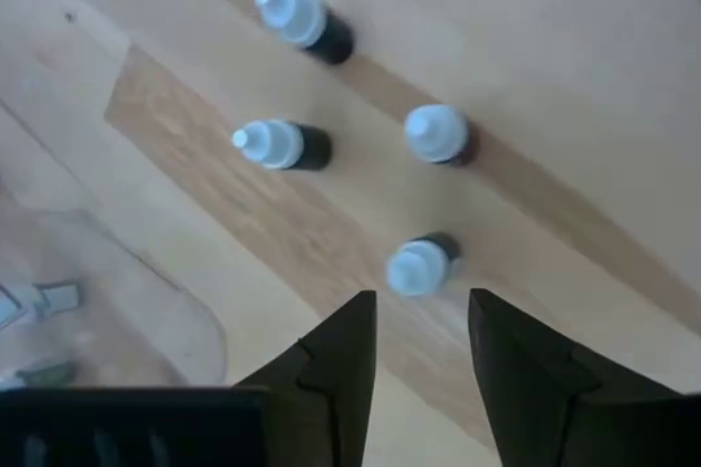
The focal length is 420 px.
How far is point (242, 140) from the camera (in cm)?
14.4
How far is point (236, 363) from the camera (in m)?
0.22
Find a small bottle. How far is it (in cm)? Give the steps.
Location: (284, 144)
Edge pixels: (281, 169), (282, 121)
Size in pixels = √((282 - 281)² + (169 - 121)²) = 48 px
Physical size ≈ 1.8 cm
Distance = focal length · physical size / size in pixels = 420 · 1.8 / 48 = 15.8 cm
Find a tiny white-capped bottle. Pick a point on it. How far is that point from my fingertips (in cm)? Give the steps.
Where the fingertips would meet: at (426, 311), depth ≈ 11.0 cm
Tiny white-capped bottle: at (440, 136), depth ≈ 12.8 cm
Ahead = object depth - fingertip depth = 12.8 - 11.0 = 1.8 cm
Right of the fingertips ≈ 0.6 cm
Down from the fingertips ≈ -5.0 cm
Total distance = √(ahead² + right² + down²) = √(1.8² + 0.6² + (-5.0)²) = 5.3 cm
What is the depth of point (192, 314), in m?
0.22
